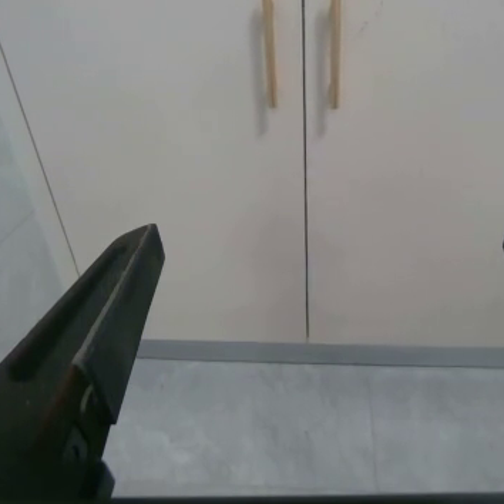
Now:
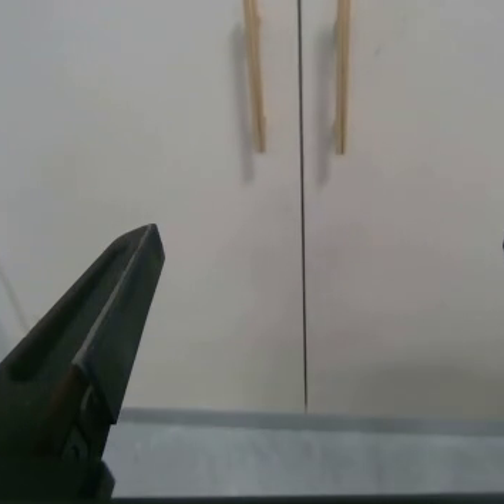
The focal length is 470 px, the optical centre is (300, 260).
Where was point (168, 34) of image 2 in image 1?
[203, 15]
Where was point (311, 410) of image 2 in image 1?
[311, 340]
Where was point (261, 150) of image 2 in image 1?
[273, 105]
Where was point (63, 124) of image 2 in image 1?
[118, 87]
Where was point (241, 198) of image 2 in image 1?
[256, 148]
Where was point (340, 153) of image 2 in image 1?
[335, 107]
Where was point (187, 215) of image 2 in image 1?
[212, 163]
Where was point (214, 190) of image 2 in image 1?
[235, 141]
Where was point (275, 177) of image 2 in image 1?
[283, 130]
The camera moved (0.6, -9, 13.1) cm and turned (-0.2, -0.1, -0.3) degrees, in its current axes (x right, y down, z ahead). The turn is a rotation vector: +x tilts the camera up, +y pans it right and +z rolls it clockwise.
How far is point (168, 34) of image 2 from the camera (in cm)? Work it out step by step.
In image 1: (203, 15)
Lens distortion: small
Without the rotation = (203, 15) rotated by (0.2, 0.1, 0.3) degrees = (205, 12)
Shift in x = 205 − 168 = 37 px
Pixels from centre = 205 − 300 = -95 px
Depth = (focal length × move right − pixels from centre × move ahead) ÷ shift = (470 × 0.6 − (-95) × 13.1) ÷ 37 = (282 − (-1244.5)) ÷ 37 = 1526.5 ÷ 37 = 41.3 cm
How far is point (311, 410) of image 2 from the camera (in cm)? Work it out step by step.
In image 1: (311, 340)
Lens distortion: small
Without the rotation = (311, 340) rotated by (0.2, 0.1, 0.3) degrees = (311, 338)
Shift in y = 338 − 410 = -72 px
Pixels from centre = 338 − 260 = 78 px
Depth = (focal length × move down − pixels from centre × move ahead) ÷ shift = (470 × (-9) − 78 × 13.1) ÷ (-72) = (-4230 − 1021.8) ÷ (-72) = -5251.8 ÷ (-72) = 72.9 cm
